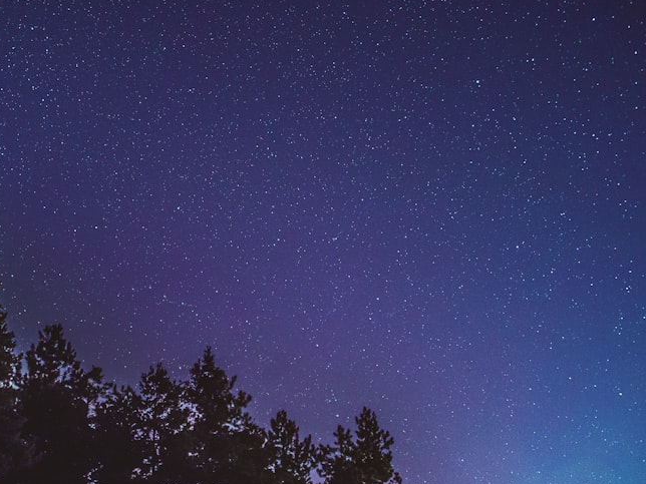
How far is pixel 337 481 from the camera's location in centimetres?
2984

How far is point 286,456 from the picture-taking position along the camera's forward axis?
2981 centimetres

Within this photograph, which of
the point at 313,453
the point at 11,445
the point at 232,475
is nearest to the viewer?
the point at 11,445

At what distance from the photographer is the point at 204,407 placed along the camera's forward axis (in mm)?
26545

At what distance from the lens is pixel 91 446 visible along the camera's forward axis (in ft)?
83.2

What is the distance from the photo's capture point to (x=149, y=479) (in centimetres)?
2459

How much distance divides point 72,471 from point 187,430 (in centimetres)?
584

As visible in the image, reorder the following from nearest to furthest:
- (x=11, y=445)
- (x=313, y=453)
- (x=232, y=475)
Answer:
(x=11, y=445)
(x=232, y=475)
(x=313, y=453)

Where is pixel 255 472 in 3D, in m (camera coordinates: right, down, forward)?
(-3.19, 10.63, 24.87)

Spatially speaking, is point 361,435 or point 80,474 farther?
point 361,435

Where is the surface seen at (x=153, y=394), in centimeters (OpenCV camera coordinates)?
(-874, 784, 2723)

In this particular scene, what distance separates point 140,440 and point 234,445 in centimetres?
485

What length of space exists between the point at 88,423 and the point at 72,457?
1768 mm

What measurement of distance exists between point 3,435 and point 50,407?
7.85 metres

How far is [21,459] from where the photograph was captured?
19.0 metres

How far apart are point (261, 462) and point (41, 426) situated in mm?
10937

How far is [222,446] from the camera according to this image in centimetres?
2537

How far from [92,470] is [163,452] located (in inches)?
156

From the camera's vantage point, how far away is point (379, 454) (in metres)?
31.5

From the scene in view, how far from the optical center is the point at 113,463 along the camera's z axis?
82.3 feet

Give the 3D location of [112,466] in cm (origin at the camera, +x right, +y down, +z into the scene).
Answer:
(-1006, 1073, 2505)

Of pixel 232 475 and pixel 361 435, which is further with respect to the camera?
pixel 361 435

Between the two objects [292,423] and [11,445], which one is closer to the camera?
[11,445]
